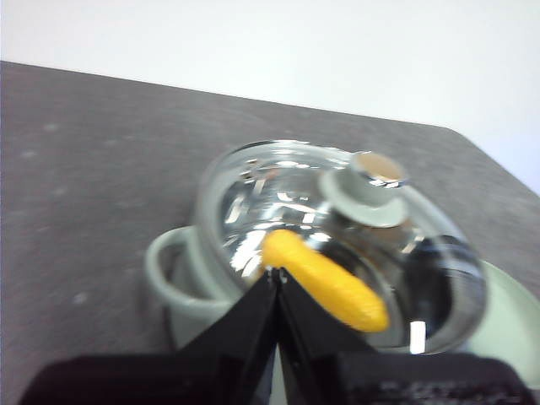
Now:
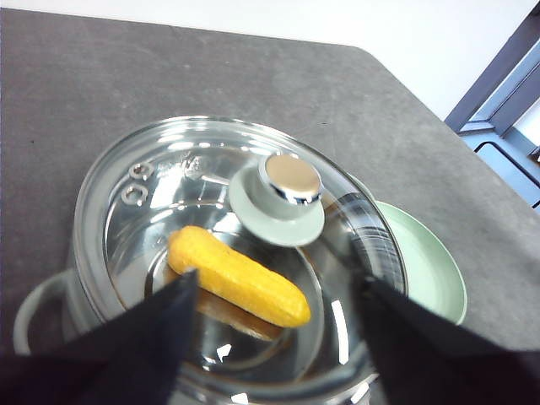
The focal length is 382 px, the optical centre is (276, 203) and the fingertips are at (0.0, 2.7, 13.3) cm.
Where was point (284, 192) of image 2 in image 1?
[372, 177]
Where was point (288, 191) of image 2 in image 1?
[375, 176]
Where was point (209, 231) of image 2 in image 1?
[299, 237]
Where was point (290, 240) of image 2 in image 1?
[374, 222]
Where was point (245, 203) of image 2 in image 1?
[338, 192]
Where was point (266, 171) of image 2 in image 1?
[357, 161]
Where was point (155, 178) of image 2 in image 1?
[260, 191]
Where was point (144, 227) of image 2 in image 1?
[249, 230]
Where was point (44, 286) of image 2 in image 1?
[170, 233]
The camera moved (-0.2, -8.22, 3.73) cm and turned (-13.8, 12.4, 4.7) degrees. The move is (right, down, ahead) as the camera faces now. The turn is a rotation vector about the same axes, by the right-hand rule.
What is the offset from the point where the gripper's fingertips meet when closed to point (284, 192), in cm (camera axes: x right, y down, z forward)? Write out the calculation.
Match in image 1: (372, 177)
Lens distortion: small
Without the rotation = (372, 177) rotated by (13.8, -12.4, -4.7) degrees = (283, 78)
Disparity in y = 78 - 192 = -114 px
Pixels from centre = 78 - 203 = -125 px
Depth = (focal length × move down - pixels from centre × move ahead) / disparity = (382 × (-8.22) - (-125) × 3.73) / (-114) = (-3140.04 - (-466.25)) / (-114) = -2673.79 / (-114) = 23.5 cm
Right of the camera = (x - centre x) × depth / focal length = (284 - 276) × 23.5 / 382 = 0.5 cm
Down from the camera = (y - centre y) × depth / focal length = (192 - 203) × 23.5 / 382 = -0.7 cm
Offset = (right, down, depth) - fingertips = (0.5, -0.7, 23.5) - (0.0, 2.7, 13.3) = (0.5, -3.4, 10.2) cm
Would closing now pinch that exact spot? no
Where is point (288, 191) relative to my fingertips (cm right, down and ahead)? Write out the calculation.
Match in image 1: (375, 176)
Lens distortion: small
Without the rotation = (375, 176) rotated by (13.8, -12.4, -4.7) degrees = (286, 77)
Disparity in y = 77 - 191 = -114 px
Pixels from centre = 77 - 203 = -126 px
Depth = (focal length × move down - pixels from centre × move ahead) / disparity = (382 × (-8.22) - (-126) × 3.73) / (-114) = (-3140.04 - (-469.98)) / (-114) = -2670.06 / (-114) = 23.4 cm
Right of the camera = (x - centre x) × depth / focal length = (288 - 276) × 23.4 / 382 = 0.7 cm
Down from the camera = (y - centre y) × depth / focal length = (191 - 203) × 23.4 / 382 = -0.7 cm
Offset = (right, down, depth) - fingertips = (0.7, -0.7, 23.4) - (0.0, 2.7, 13.3) = (0.7, -3.4, 10.1) cm
Would closing now pinch that exact spot? no
